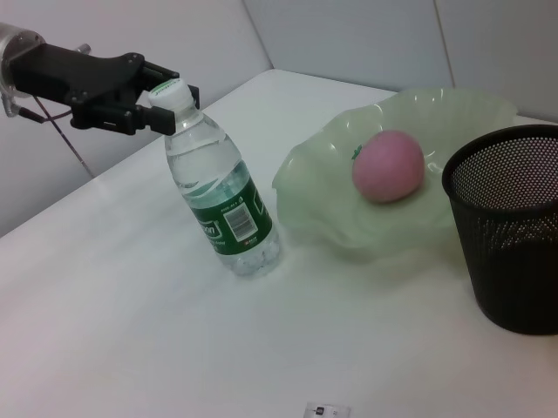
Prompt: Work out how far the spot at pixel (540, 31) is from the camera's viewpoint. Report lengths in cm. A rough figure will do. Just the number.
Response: 45

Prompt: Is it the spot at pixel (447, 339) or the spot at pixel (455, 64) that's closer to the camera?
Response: spot at pixel (447, 339)

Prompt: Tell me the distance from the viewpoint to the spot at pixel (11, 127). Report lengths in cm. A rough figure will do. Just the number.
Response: 80

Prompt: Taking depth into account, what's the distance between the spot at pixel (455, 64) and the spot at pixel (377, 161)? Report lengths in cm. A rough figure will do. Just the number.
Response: 18

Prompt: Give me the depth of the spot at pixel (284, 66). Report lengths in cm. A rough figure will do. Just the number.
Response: 87

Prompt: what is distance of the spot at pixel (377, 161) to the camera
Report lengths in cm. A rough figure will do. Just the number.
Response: 46

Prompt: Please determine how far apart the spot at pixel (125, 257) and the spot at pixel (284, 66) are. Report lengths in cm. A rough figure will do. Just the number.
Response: 44

